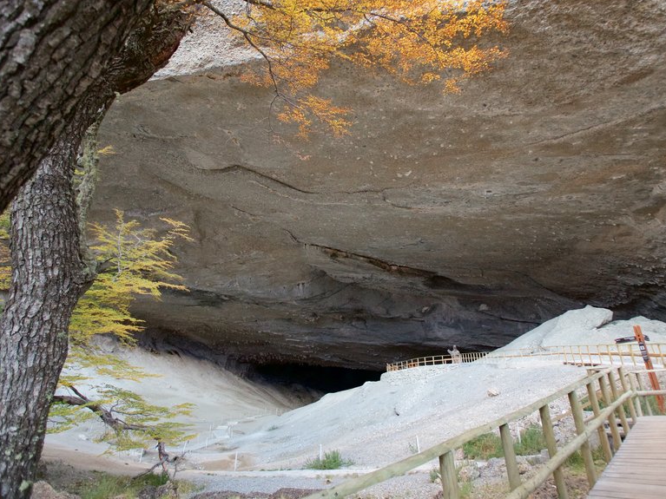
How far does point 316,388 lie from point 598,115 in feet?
87.4

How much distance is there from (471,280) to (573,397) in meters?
14.0

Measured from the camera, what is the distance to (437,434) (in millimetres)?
9553

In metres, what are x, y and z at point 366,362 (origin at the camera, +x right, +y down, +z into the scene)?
(1.96, 6.45, 26.56)

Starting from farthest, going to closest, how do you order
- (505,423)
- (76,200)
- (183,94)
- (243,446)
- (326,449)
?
(243,446), (326,449), (183,94), (76,200), (505,423)

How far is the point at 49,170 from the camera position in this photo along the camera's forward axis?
4649 mm

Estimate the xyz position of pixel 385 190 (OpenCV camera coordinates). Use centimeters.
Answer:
(133, -147, 1157)

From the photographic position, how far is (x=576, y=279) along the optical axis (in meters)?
15.9

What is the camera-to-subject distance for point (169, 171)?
38.9ft

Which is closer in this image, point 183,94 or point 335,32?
point 335,32

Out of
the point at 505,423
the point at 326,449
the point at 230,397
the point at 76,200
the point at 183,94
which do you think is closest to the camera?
the point at 505,423

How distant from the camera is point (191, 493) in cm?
709

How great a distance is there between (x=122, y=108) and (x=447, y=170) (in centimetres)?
710

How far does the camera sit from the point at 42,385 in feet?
14.5

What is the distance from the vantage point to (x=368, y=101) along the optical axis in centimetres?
876

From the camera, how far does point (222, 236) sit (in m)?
15.0

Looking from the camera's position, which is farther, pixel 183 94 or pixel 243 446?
pixel 243 446

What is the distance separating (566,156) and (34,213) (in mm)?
9616

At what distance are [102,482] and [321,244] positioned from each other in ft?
30.7

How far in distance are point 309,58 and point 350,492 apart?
24.1 feet

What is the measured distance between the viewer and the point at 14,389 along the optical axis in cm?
431

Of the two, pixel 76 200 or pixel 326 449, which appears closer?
pixel 76 200

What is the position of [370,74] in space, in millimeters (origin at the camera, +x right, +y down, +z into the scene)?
(667, -3097, 8194)
